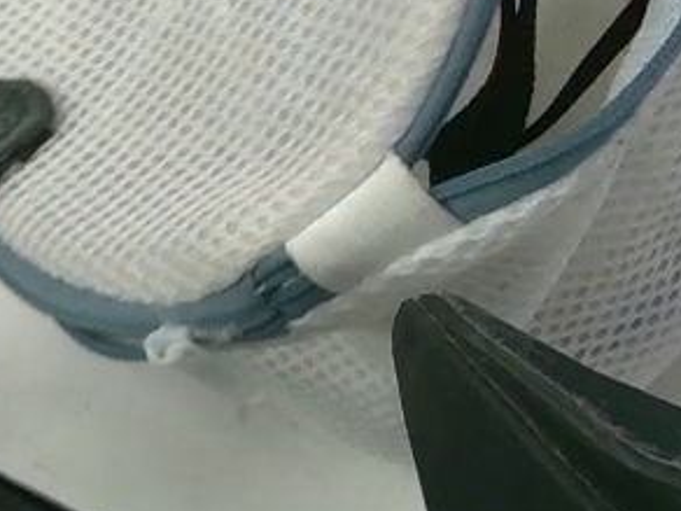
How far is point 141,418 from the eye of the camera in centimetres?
38.6

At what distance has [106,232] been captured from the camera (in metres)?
0.203

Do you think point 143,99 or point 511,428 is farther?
point 143,99

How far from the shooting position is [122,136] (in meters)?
0.209

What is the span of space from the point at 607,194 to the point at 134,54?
0.321ft

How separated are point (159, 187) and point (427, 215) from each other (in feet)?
0.187

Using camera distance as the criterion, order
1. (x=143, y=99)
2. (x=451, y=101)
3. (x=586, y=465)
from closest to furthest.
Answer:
(x=586, y=465) < (x=451, y=101) < (x=143, y=99)

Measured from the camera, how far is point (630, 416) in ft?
0.332

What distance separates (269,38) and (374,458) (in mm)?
164

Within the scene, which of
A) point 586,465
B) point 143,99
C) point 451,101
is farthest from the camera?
point 143,99

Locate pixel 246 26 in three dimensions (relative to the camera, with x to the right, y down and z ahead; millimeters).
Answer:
(-19, -45, 196)

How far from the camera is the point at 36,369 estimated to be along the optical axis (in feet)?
1.420

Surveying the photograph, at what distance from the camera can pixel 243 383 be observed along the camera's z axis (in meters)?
0.356

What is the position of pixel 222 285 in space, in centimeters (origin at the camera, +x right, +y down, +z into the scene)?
(-2.2, 0.6, 18.9)

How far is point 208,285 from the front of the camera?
190mm

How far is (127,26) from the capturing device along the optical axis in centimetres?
21.3

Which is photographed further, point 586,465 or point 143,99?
point 143,99

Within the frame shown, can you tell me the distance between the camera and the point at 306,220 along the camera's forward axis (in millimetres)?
182

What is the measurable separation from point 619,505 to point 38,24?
0.588ft

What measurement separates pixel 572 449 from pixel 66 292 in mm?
128

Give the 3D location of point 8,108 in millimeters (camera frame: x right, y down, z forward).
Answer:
(-74, -33, 217)
